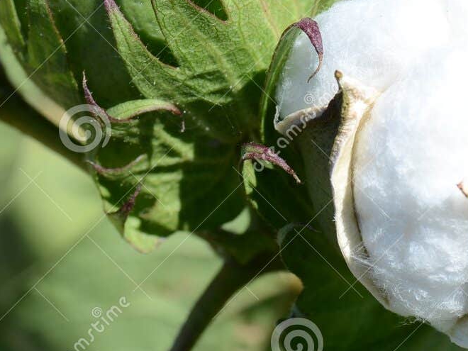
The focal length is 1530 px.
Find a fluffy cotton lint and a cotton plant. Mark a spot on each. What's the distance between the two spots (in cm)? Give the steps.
Fluffy cotton lint: pixel (425, 184), depth ≈ 21.8 cm
Cotton plant: pixel (208, 76), depth ≈ 24.9 cm
Offset in the image plane ≈ 3.4 cm
Depth offset = 24.9 - 21.8 = 3.1 cm
Straight-line distance = √(offset in the image plane² + depth offset²) = √(3.4² + 3.1²) = 4.6 cm
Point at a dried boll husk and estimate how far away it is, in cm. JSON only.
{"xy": [359, 250], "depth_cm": 22.9}
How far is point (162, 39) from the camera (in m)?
0.248
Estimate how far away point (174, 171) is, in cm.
25.9
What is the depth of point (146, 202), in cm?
26.1
